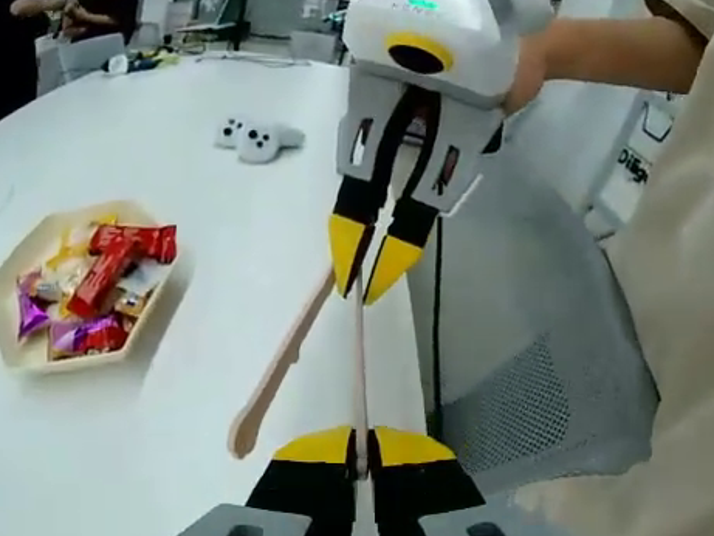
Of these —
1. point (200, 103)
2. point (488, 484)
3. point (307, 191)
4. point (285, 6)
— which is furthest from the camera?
point (285, 6)

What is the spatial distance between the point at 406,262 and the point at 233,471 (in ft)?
0.560

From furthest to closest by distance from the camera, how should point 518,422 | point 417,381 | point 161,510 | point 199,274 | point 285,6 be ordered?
point 285,6 → point 199,274 → point 417,381 → point 518,422 → point 161,510

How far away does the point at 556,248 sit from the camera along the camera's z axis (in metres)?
0.268

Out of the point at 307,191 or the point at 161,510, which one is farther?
the point at 307,191

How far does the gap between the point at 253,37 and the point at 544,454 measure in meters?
5.943

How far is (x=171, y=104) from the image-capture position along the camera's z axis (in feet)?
1.973

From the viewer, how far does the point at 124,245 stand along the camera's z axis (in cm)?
22.8

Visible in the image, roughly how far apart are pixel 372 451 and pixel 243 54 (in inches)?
64.78

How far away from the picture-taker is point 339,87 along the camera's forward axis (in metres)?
0.991

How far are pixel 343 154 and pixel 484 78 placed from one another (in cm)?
8.4

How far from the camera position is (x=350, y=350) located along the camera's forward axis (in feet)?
0.878

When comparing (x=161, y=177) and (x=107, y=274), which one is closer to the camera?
(x=107, y=274)

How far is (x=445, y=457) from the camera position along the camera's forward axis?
0.254ft

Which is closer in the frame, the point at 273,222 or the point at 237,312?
the point at 237,312

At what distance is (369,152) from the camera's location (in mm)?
165

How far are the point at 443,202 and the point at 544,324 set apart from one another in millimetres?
168

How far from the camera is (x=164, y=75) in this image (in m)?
0.810

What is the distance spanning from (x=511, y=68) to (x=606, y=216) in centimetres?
145.2

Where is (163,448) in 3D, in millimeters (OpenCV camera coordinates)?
(-128, 119, 166)

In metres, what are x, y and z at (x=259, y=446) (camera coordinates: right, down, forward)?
(-0.065, 0.119, 0.189)

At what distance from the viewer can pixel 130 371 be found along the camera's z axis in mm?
196

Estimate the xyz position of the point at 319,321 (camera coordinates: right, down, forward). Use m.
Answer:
(-0.032, 0.046, 0.283)
